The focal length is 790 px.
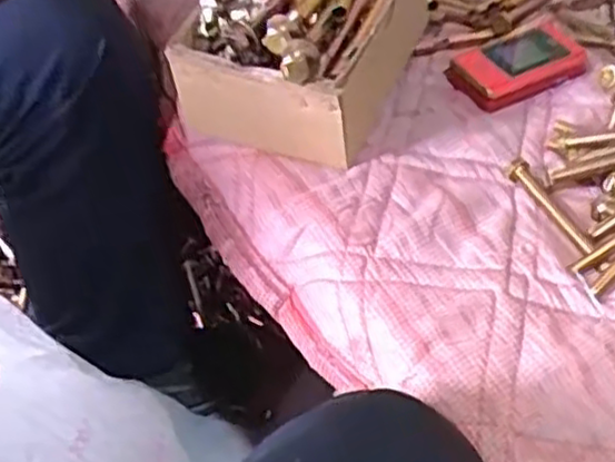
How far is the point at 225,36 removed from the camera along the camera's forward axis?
0.56 metres

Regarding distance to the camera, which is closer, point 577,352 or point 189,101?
point 577,352

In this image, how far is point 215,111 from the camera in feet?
1.89

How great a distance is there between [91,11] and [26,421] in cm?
29.9

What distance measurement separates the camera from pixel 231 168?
1.936 ft

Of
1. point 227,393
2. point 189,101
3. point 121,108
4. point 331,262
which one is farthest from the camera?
point 227,393

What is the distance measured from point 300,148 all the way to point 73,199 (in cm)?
24.9

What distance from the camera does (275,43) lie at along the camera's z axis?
0.53 metres

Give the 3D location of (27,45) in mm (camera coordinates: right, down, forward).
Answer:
(-200, -133, 607)

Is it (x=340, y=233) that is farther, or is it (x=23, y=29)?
(x=23, y=29)

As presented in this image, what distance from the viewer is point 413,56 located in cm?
63.7

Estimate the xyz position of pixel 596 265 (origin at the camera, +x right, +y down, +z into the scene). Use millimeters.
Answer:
(181, 21, 476)

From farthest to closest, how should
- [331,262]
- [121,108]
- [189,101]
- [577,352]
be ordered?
1. [121,108]
2. [189,101]
3. [331,262]
4. [577,352]

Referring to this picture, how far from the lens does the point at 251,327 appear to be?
1.03m

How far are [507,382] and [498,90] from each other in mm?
261

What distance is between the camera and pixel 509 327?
447 millimetres

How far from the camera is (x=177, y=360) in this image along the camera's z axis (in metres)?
0.90

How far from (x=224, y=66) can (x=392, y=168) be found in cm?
13.0

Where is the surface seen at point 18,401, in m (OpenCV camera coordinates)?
(-0.202, 0.120, 0.571)

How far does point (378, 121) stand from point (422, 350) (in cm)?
20.6

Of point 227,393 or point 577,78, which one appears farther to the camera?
point 227,393

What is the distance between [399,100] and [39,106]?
0.28 metres

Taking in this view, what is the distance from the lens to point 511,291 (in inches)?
18.34
